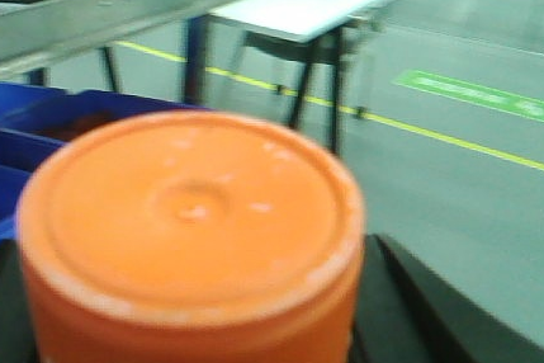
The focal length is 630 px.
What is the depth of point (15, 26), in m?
0.895
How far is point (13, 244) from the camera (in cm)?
11.3
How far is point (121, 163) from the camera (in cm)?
9.2
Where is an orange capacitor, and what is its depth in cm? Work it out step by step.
Position in the image: (192, 257)
Opposite edges: (23, 271), (360, 271)
Size in pixels = 360 - 23 = 337 px
Physical size ≈ 4.3 cm
Depth = focal length * physical size / size in pixels = 630 * 4.3 / 337 = 8.0 cm
